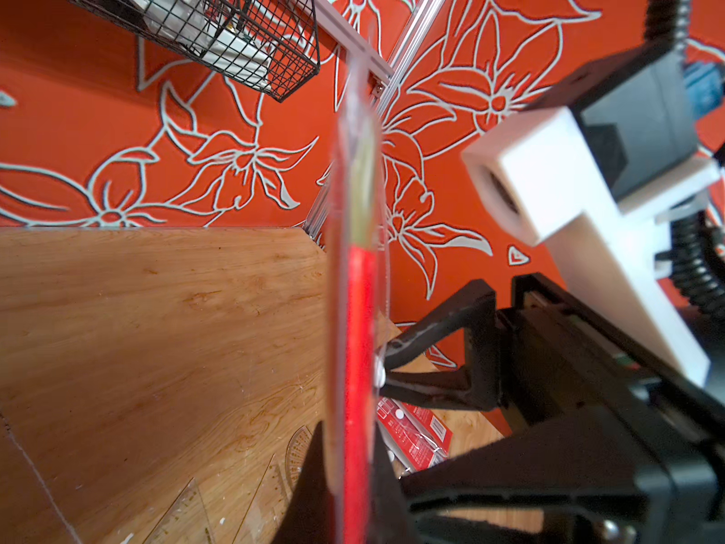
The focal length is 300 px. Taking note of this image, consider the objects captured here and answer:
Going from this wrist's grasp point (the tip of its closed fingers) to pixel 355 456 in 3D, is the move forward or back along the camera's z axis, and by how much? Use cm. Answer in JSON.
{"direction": "back", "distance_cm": 2.3}

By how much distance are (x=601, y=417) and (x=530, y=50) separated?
2.217 ft

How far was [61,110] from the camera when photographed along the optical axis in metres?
0.325

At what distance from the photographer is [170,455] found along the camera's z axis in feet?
0.886

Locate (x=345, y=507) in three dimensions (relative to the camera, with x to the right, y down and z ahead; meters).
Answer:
(-0.004, 0.046, 0.065)

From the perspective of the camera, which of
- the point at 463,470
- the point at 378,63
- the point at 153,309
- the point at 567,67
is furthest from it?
the point at 378,63

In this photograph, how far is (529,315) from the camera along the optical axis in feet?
0.468

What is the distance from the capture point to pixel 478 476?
0.309 feet

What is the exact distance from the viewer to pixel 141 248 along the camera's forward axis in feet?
1.400

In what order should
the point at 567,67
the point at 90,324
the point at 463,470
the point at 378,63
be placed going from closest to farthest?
the point at 463,470 → the point at 90,324 → the point at 567,67 → the point at 378,63

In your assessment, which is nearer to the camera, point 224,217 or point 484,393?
point 484,393

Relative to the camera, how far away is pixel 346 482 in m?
0.070

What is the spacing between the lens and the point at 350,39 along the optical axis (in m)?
0.525

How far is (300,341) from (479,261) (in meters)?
0.404

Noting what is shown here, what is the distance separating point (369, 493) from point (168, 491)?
0.278 m

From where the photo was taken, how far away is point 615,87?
0.280 feet

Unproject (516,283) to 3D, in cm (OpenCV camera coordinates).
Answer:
(8.4, 0.5, 17.2)

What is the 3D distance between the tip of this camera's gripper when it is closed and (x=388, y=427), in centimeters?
36.2

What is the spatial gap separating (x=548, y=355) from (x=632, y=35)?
0.643 meters

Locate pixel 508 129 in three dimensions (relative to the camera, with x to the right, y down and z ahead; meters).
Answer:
(0.047, -0.043, 0.100)

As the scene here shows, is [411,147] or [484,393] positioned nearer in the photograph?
[484,393]

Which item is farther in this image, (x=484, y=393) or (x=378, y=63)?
(x=378, y=63)

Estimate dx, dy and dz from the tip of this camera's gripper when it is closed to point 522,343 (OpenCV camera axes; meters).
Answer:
(0.080, -0.016, 0.053)

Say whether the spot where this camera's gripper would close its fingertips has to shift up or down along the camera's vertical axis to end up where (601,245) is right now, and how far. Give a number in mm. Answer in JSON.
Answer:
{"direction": "up", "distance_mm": 55}

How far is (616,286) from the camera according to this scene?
108mm

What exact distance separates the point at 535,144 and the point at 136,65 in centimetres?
46.3

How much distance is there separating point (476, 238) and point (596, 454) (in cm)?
59.9
